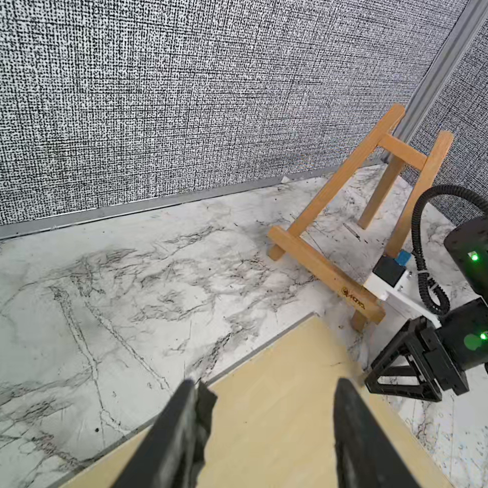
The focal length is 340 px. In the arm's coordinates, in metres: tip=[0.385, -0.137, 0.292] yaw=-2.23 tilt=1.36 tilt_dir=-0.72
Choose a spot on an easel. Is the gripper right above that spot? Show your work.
Easel: pixel (404, 157)
Going straight down, the gripper lands: below the picture
Offset right in the picture: about 0.221 m
Offset up in the picture: about 0.329 m
Picture right, in the arm's axes = (cos(yaw), sin(yaw)) = (cos(-2.23), sin(-2.23)) = (-0.612, -0.790)
Picture up, in the arm's axes = (-sin(yaw), cos(yaw)) = (0.790, -0.612)
Move = offset right * picture right + offset up * picture up = 0.221 * (-0.612, -0.790) + 0.329 * (0.790, -0.612) = (0.125, -0.376) m
Goal = tip + move = (0.385, -0.137) + (0.125, -0.376) = (0.510, -0.513) m
Distance to move = sqrt(0.125^2 + (-0.376)^2) = 0.396 m
Lined up (within 0.02 m)? 0.396 >= 0.02, so no
